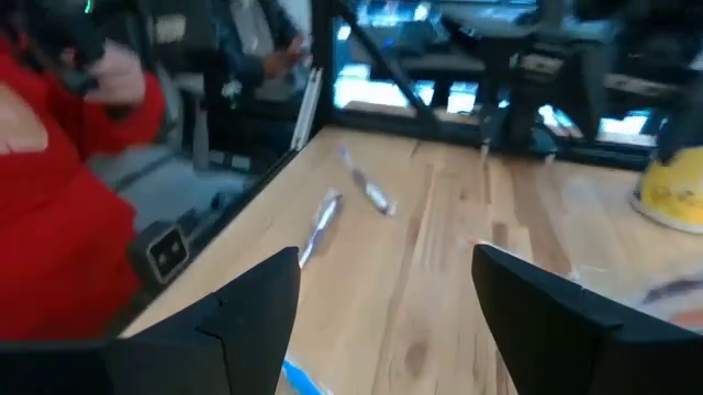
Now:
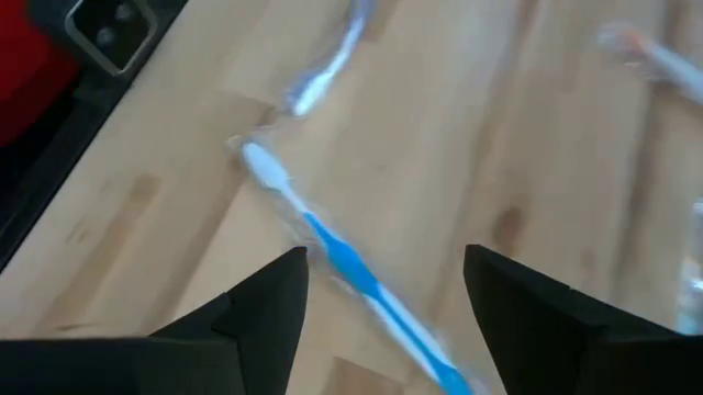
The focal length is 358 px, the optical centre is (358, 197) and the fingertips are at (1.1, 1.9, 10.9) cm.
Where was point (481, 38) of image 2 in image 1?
[388, 247]
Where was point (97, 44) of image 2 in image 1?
[158, 263]
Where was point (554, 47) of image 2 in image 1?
[431, 249]
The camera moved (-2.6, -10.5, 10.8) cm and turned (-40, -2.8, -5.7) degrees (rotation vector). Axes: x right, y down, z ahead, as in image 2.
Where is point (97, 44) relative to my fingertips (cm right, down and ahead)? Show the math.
Same point in image 1: (158, 263)
Lens distortion: small
Corrected for the turn = (158, 263) rotated by (40, 2.8, 5.7) degrees = (161, -28)
Disparity in y = -28 - 44 = -72 px
Pixels from centre = -28 - 197 = -225 px
Depth = (focal length · move down - pixels from centre · move ahead) / disparity = (358 · (-10.5) - (-225) · 10.8) / (-72) = (-3759 - (-2430)) / (-72) = -1329 / (-72) = 18.5 cm
Right of the camera ≈ -13.7 cm
Down from the camera ≈ -8.0 cm
Offset = (right, down, depth) - fingertips = (-13.7, -8.0, 18.5) - (1.1, 1.9, 10.9) = (-14.8, -9.9, 7.6) cm
Would the fingertips close on that exact spot? no
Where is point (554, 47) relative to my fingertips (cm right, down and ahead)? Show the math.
Same point in image 1: (431, 249)
Lens distortion: small
Corrected for the turn = (431, 249) rotated by (40, 2.8, 5.7) degrees = (471, -15)
Disparity in x = 471 - 554 = -83 px
Pixels from centre = 471 - 358 = 113 px
Depth = (focal length · move right - pixels from centre · move ahead) / disparity = (358 · (-2.6) - 113 · 10.8) / (-83) = (-930.8 - 1220.4) / (-83) = -2151.2 / (-83) = 25.9 cm
Right of the camera ≈ 14.3 cm
Down from the camera ≈ -11.0 cm
Offset = (right, down, depth) - fingertips = (14.3, -11.0, 25.9) - (1.1, 1.9, 10.9) = (13.2, -12.9, 15.0) cm
Would the fingertips close on that exact spot? no
